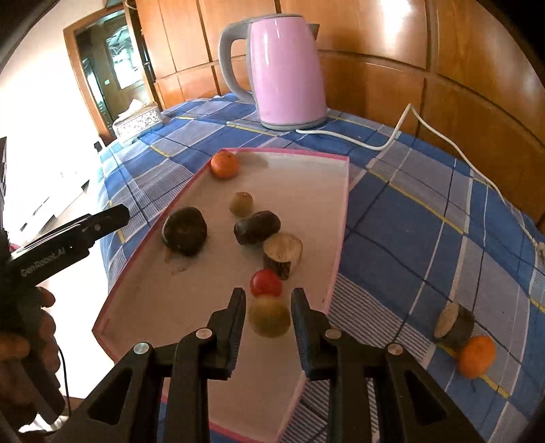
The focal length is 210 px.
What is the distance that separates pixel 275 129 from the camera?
37.8 cm

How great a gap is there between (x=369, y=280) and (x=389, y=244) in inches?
2.01

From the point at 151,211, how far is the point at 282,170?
0.20m

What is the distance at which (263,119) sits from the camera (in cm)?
38.2

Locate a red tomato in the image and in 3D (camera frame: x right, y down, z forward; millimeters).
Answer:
(266, 284), at (-1, 36, 158)

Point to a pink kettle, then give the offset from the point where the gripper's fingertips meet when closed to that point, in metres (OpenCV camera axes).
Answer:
(286, 68), offset (0.032, -0.334, 0.150)

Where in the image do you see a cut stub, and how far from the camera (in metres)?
(282, 254), 0.169 metres

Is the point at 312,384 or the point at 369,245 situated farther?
the point at 369,245

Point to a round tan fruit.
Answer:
(268,317)

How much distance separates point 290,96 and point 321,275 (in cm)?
32.2

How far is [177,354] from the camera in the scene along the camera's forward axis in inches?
2.53

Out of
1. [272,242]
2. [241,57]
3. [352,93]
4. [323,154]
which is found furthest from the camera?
[241,57]

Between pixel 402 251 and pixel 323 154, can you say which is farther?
pixel 323 154

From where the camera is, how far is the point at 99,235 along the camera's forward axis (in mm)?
120

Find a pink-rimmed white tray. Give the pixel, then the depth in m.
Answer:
(342, 218), 0.183 m

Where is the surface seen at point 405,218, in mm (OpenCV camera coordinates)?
(166, -23, 213)

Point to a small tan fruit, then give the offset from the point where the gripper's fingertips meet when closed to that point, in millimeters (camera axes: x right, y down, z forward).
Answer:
(240, 203), offset (-30, -74, 95)

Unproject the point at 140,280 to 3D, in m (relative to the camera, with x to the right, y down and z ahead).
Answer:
(-0.139, 0.047, 0.198)

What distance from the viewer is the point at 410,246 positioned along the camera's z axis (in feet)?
0.62

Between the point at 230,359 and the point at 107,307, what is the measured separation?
169 mm

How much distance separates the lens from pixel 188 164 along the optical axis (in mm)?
350

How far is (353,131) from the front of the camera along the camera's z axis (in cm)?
34.9

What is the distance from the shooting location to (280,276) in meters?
0.18
